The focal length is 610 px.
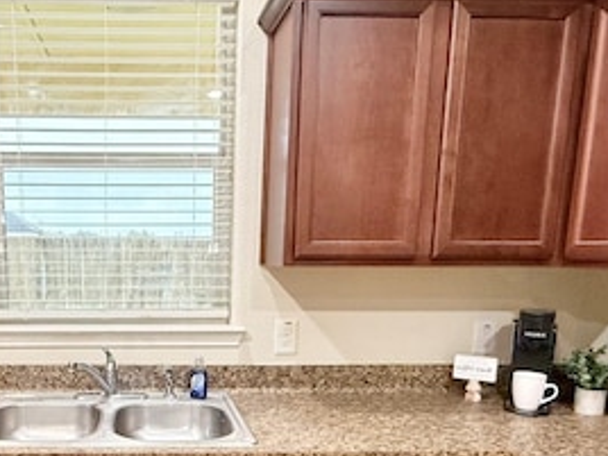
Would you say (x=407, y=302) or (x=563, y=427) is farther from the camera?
(x=407, y=302)

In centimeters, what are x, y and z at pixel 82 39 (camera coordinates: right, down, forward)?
(-77, -63, 212)

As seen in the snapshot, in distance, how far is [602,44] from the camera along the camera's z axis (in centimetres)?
209

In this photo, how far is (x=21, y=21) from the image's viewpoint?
207cm

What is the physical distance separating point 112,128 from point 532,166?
1.33 metres

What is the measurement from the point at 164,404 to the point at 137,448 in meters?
0.49

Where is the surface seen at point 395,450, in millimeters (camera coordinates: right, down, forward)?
(234, 595, 1640)

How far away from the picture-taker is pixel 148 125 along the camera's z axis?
218 cm

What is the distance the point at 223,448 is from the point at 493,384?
118 centimetres

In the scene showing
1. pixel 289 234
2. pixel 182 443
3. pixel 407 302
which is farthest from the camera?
pixel 407 302

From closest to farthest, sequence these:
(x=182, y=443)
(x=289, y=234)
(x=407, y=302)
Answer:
(x=182, y=443) → (x=289, y=234) → (x=407, y=302)

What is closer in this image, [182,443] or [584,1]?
[182,443]

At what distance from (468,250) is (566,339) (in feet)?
2.31

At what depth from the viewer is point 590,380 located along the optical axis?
2150 millimetres

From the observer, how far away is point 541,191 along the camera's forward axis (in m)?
2.11

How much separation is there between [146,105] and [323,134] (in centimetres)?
65

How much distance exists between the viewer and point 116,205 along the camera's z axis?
2.14 metres

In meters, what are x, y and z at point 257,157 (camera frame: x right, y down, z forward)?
(-0.19, -0.23, 2.24)

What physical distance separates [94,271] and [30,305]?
0.86 ft

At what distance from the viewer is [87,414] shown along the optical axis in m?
1.91

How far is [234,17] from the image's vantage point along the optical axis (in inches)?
88.6

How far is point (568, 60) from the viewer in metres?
2.12

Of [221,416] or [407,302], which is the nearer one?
[221,416]
